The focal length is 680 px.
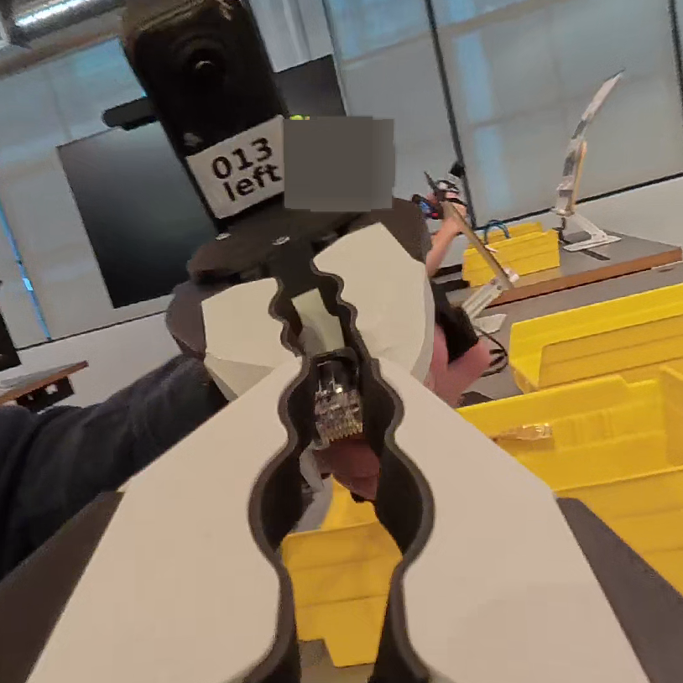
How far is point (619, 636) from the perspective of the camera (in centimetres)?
7.1

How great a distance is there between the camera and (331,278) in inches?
8.23

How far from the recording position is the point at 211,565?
7.9 centimetres

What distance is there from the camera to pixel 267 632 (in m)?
0.071

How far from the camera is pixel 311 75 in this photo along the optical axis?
376.7 centimetres
